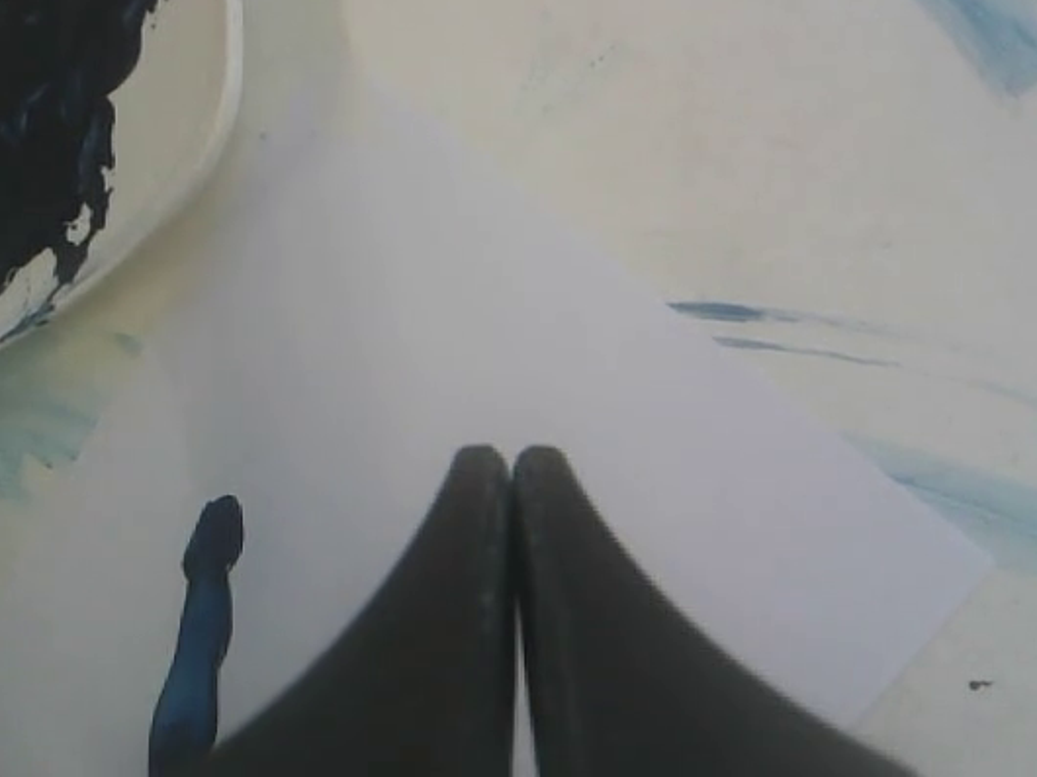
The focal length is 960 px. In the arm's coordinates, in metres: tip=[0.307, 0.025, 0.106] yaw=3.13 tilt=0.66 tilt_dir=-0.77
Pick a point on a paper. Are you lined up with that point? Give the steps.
Paper: at (390, 316)
Going straight down, the gripper lands at: (708, 458)
Offset right in the picture ≈ -0.081 m
Offset up in the picture ≈ 0.029 m
Picture right, in the arm's axes = (cos(yaw), sin(yaw)) = (cos(3.13), sin(3.13)) = (-1.000, 0.012)
Picture up, in the arm's axes = (-sin(yaw), cos(yaw)) = (-0.012, -1.000)
Move = offset right · picture right + offset up · picture up = -0.081 · (-1.000, 0.012) + 0.029 · (-0.012, -1.000) = (0.081, -0.030) m
New position = tip + move = (0.307, 0.025) + (0.081, -0.030) = (0.388, -0.005) m
Length of the move = √(0.081² + (-0.030)²) = 0.086 m
Lined up (within 0.02 m)? 0.086 ≥ 0.02, so no
